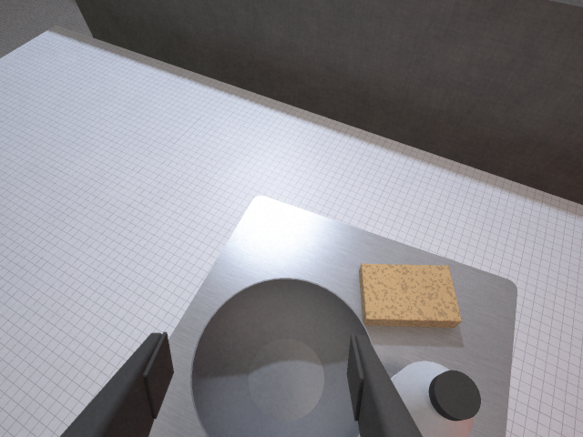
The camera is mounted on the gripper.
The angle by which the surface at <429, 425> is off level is 62°.
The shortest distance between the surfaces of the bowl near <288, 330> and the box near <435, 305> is 3 centimeters.
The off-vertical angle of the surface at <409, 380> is 28°.
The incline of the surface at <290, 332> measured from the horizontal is 34°.
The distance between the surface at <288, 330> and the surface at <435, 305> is 18 centimeters.
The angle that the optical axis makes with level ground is 56°.
